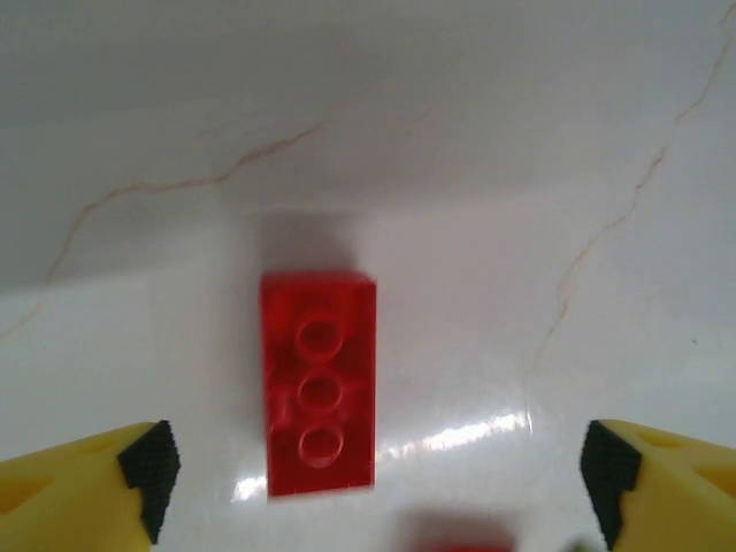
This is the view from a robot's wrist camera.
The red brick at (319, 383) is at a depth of 13 centimeters.
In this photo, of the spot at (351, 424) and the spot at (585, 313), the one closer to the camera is the spot at (351, 424).
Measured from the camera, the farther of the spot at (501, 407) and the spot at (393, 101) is the spot at (501, 407).
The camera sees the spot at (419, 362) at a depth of 16 centimeters.
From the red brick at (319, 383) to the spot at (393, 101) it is 9 centimeters.
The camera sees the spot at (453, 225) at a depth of 15 centimeters.
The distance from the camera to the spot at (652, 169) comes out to 16 centimeters.
